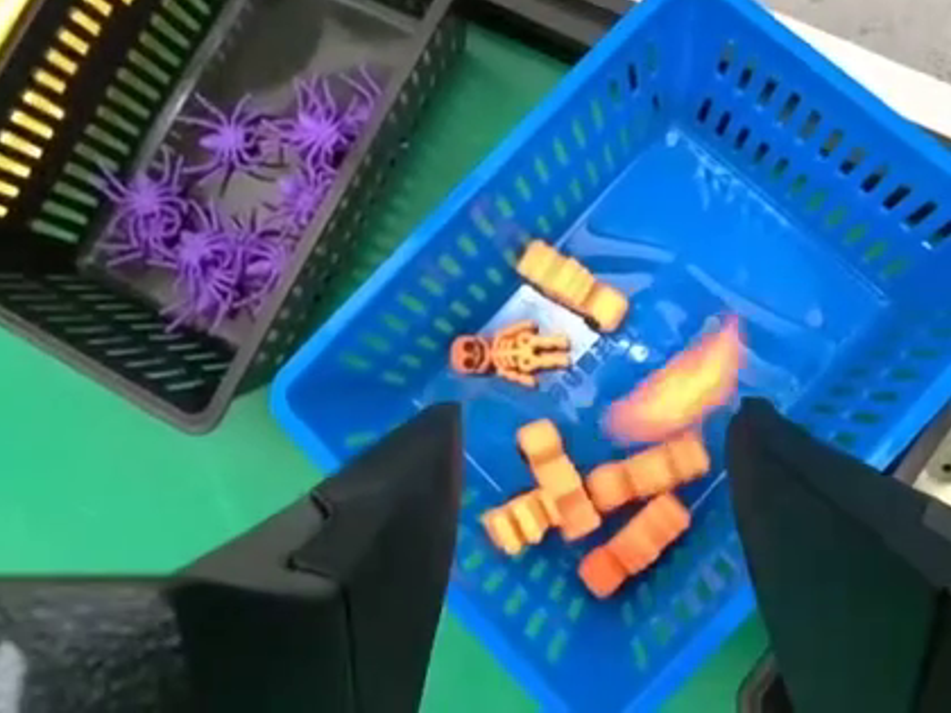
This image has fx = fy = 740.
Operator: The blue slatted bin @ (x=884, y=295) sits on which side of the fingers, left or right? Reply in plain English.
Robot: To center on the blue slatted bin @ (x=884, y=295), the arm must translate right.
Operator: How far forward along the approach axis does the blue slatted bin @ (x=884, y=295) sit relative to the gripper's fingertips? Give it in mm. Reply in plain English.
Robot: Ignoring sideways offset, the blue slatted bin @ (x=884, y=295) is ahead of the fingertips along the approach axis by 106 mm.
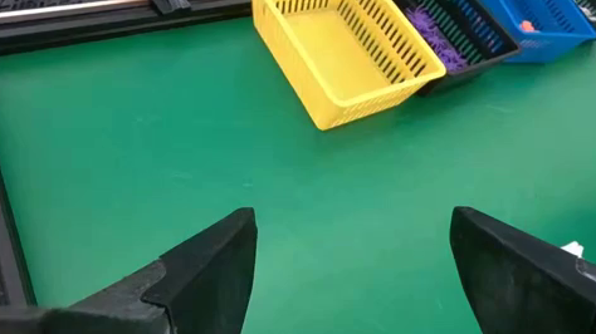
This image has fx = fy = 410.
Operator: How far forward along the approach axis does the yellow bin @ (x=338, y=34) sit relative to the gripper's fingertips? Give it in mm. Reply in plain English.
Robot: Ignoring sideways offset, the yellow bin @ (x=338, y=34) is ahead of the fingertips along the approach axis by 300 mm.
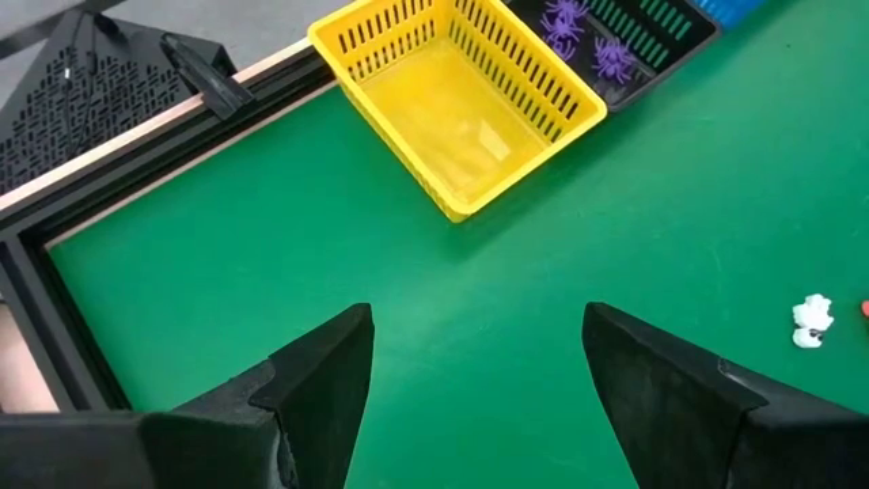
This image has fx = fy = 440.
Operator: How far forward along the approach axis does the yellow plastic bin @ (x=455, y=101) sit relative to the gripper's fingertips? Give it in mm. Reply in plain English.
Robot: Ignoring sideways offset, the yellow plastic bin @ (x=455, y=101) is ahead of the fingertips along the approach axis by 228 mm.
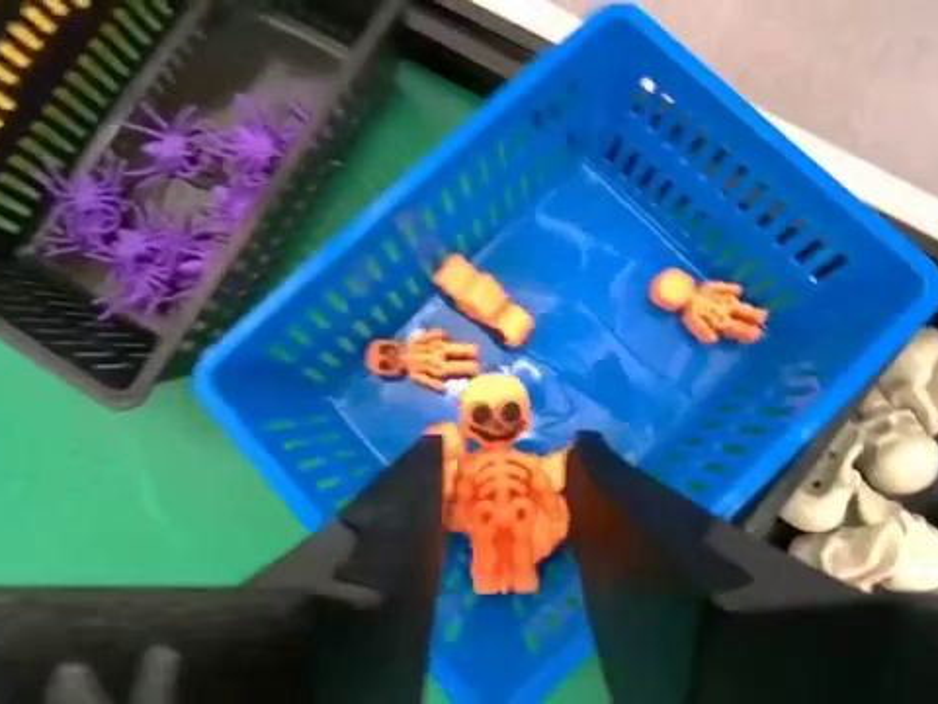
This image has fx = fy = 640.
Operator: How far forward along the approach axis does the blue bin @ (x=698, y=255) sit relative to the gripper's fingertips? Give it in mm. Reply in plain English.
Robot: Ignoring sideways offset, the blue bin @ (x=698, y=255) is ahead of the fingertips along the approach axis by 111 mm.
